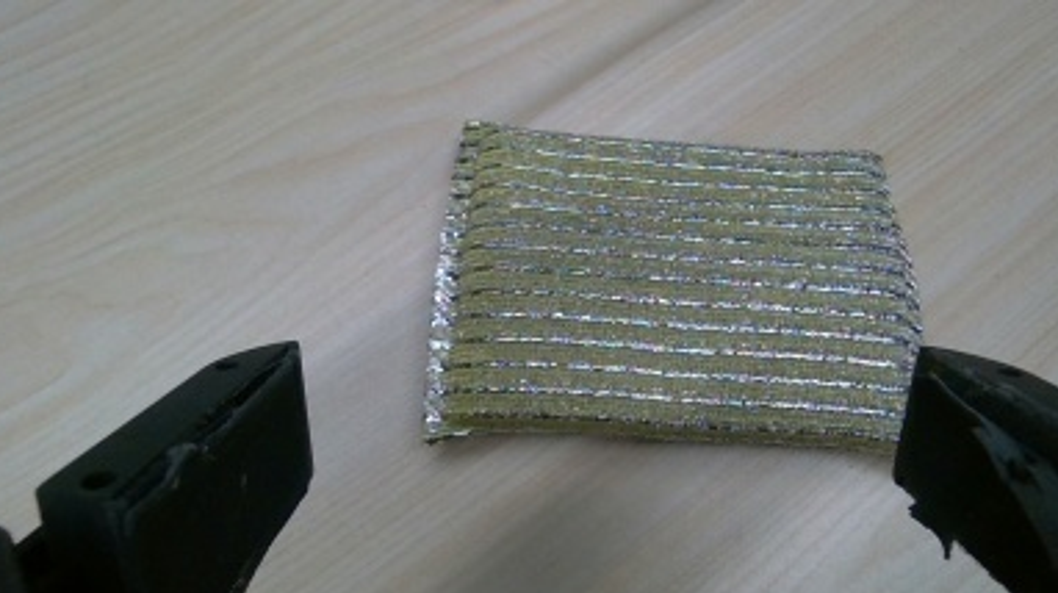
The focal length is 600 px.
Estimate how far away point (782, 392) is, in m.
0.149
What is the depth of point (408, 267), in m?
0.173
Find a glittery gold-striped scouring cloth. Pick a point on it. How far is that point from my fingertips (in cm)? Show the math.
Where the fingertips would meet: pixel (599, 372), depth ≈ 11.4 cm
Glittery gold-striped scouring cloth: pixel (677, 303), depth ≈ 15.4 cm
Forward = object depth - fingertip depth = 15.4 - 11.4 = 4.0 cm
Right of the fingertips ≈ 2.3 cm
Down from the fingertips ≈ -1.5 cm
Straight-line distance = √(forward² + right² + down²) = √(4.0² + 2.3² + (-1.5)²) = 4.9 cm
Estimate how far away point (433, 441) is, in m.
0.150
